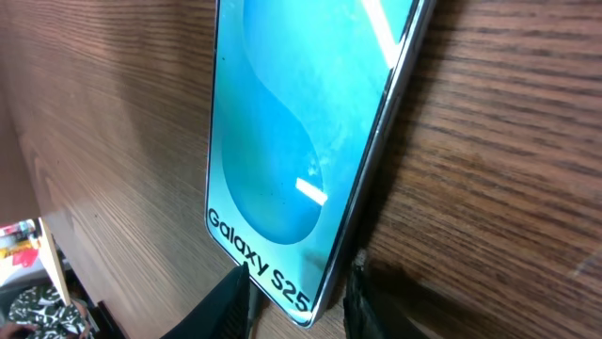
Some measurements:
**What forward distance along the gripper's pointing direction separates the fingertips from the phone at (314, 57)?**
0.7 cm

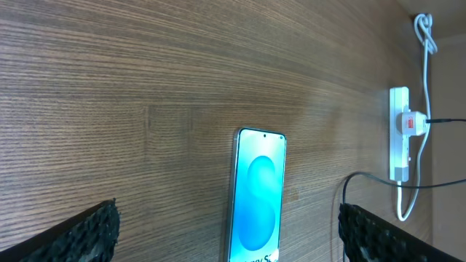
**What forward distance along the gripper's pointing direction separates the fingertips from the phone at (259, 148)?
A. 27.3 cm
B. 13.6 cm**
B

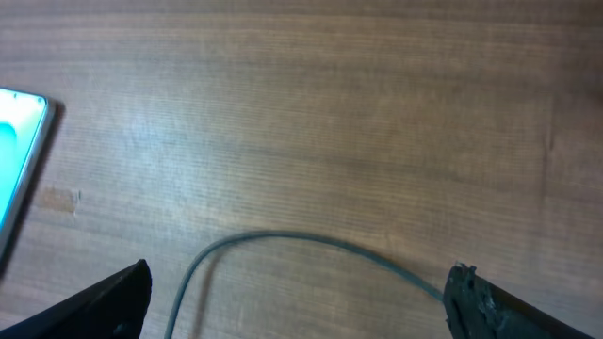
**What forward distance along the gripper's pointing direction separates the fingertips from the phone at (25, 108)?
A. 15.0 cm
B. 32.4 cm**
A

